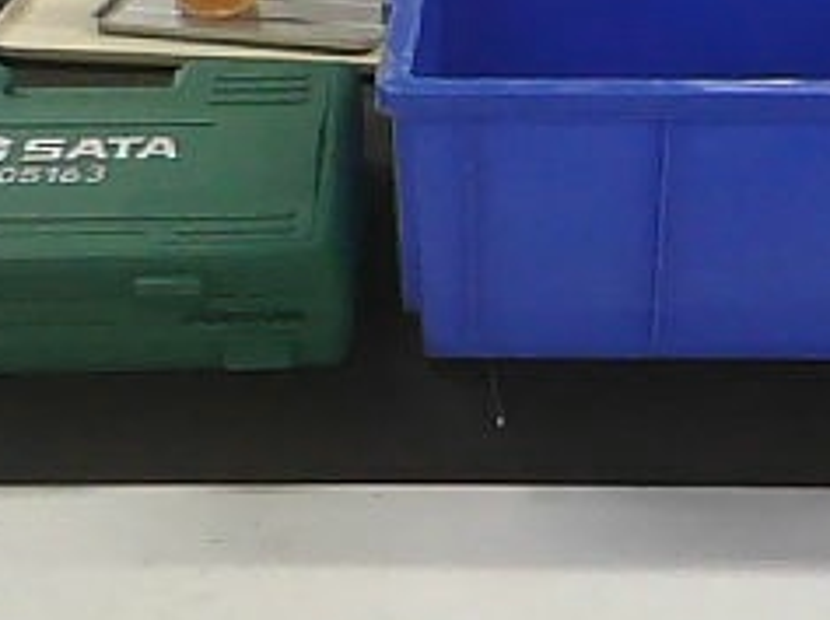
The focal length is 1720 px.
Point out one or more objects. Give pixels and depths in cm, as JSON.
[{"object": "beige plastic tray", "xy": [61, 12], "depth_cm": 138.0}, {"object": "grey metal tray", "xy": [341, 12], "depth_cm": 138.4}, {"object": "large blue plastic bin", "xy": [681, 120], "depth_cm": 86.4}]
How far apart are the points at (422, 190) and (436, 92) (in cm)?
6.5
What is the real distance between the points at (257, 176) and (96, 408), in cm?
15.9
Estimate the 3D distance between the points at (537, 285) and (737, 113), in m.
0.149
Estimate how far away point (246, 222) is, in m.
0.946
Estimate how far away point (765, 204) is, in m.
0.896
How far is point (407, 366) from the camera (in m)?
0.960
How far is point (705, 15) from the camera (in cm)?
119.4
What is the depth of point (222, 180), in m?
0.988
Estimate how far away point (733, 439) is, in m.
0.919
